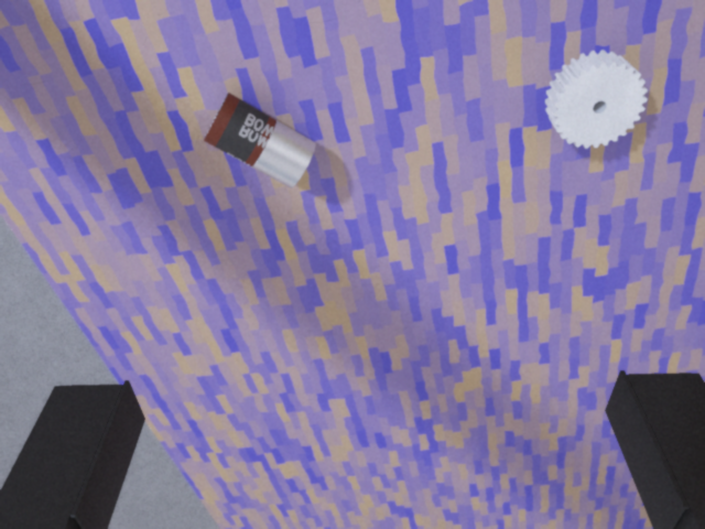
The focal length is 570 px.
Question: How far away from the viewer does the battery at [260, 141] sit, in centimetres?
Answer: 34.1 centimetres

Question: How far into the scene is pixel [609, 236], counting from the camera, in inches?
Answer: 16.4 inches

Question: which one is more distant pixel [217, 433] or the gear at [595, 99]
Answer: pixel [217, 433]

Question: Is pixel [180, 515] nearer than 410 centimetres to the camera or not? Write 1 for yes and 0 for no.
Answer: 1

